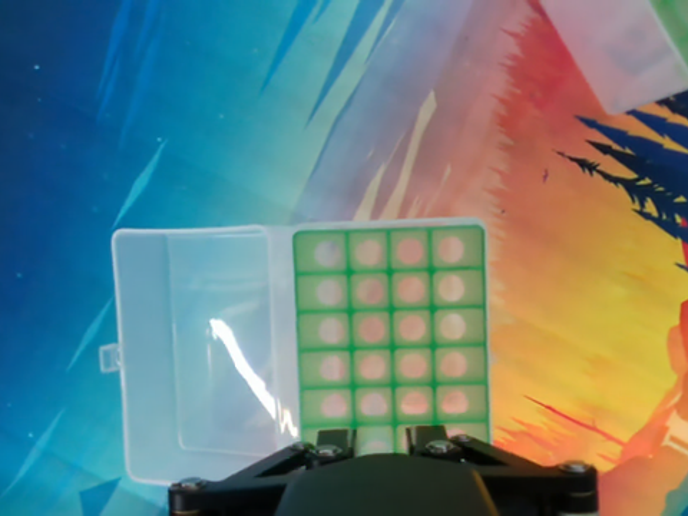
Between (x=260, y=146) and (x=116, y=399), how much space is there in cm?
18.9

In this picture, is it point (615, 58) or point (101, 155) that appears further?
point (101, 155)

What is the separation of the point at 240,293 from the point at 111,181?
10.8 centimetres

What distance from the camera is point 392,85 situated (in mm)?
408

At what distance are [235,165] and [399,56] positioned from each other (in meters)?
0.124

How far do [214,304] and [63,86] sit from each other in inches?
6.53

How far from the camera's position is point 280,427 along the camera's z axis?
1.397 feet

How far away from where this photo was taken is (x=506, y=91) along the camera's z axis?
40.2cm

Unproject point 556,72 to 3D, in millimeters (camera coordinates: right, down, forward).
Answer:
(133, -116, 399)

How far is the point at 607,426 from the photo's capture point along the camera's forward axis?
1.344 feet

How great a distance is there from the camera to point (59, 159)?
428mm

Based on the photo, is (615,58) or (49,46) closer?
(615,58)

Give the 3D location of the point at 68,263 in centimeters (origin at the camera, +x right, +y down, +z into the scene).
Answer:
(-17.7, 0.3, 43.2)

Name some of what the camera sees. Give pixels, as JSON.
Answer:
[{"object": "light-green gridded holder", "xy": [384, 330]}]

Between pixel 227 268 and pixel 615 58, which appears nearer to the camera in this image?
pixel 615 58

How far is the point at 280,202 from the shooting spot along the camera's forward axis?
41.8cm

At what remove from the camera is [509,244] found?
408mm

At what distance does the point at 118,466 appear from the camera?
43.7 centimetres
